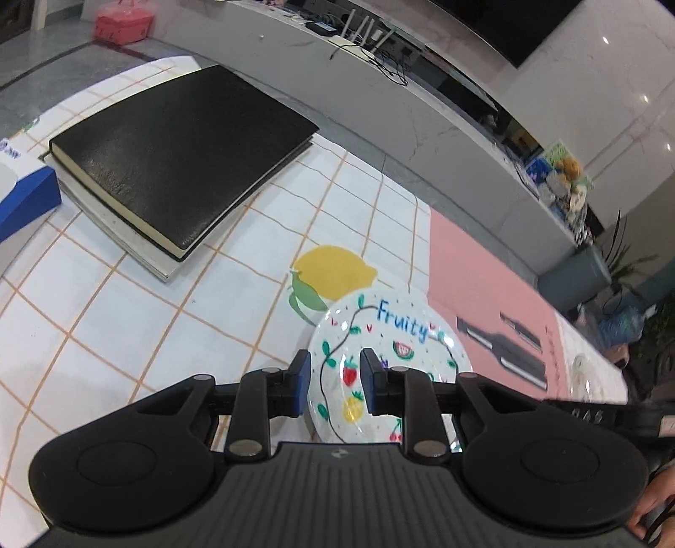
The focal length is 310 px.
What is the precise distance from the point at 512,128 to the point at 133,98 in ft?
5.506

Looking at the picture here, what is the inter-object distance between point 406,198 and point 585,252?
1505 millimetres

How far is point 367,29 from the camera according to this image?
104.8cm

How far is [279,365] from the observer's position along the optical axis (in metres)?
0.179

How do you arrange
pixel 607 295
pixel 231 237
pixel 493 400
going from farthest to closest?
pixel 607 295 → pixel 231 237 → pixel 493 400

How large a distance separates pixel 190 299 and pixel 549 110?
1.697 m

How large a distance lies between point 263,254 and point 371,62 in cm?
121.9

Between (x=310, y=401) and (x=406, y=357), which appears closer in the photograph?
(x=310, y=401)

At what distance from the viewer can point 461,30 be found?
3.230 ft

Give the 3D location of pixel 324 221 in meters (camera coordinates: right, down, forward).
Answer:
(-0.012, -0.050, 0.261)

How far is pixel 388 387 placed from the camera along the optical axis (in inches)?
4.08

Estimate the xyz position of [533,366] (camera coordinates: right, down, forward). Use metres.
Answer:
(0.237, 0.103, 0.321)

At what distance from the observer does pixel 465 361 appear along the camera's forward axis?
242 mm

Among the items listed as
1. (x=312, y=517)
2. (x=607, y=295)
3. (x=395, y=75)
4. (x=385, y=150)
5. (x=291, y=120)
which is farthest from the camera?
(x=607, y=295)

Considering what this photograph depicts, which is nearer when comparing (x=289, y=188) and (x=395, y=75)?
(x=289, y=188)

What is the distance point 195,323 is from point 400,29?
1.506 metres

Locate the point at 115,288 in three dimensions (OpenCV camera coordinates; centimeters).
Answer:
(-12.8, 0.4, 14.8)

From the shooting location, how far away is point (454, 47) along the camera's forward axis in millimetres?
1056

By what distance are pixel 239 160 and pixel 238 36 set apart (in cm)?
128.0

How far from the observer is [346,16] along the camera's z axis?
102.6cm

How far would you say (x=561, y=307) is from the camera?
4.575 feet

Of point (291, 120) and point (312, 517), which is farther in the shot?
point (291, 120)

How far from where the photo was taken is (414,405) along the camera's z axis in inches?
3.11
